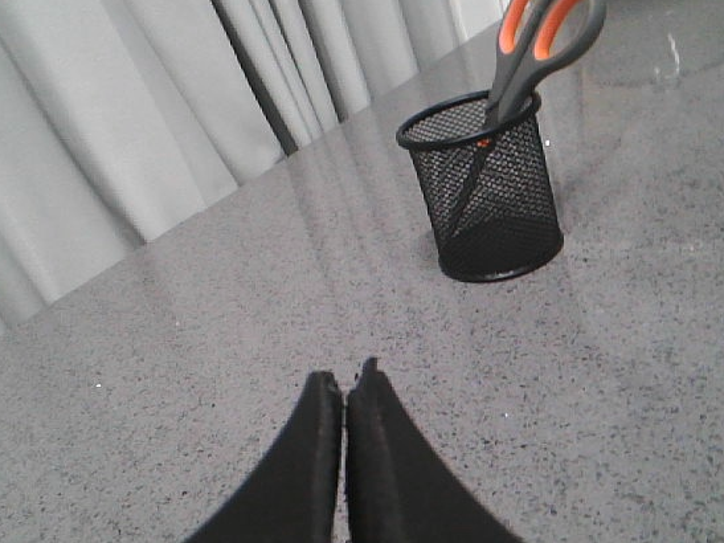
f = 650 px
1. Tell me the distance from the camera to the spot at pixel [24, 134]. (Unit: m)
About 0.580 metres.
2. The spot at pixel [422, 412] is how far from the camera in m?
About 0.337 metres.
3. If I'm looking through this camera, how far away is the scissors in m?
About 0.386 metres.
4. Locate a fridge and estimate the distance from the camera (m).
No fridge visible.
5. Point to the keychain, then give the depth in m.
Not found.
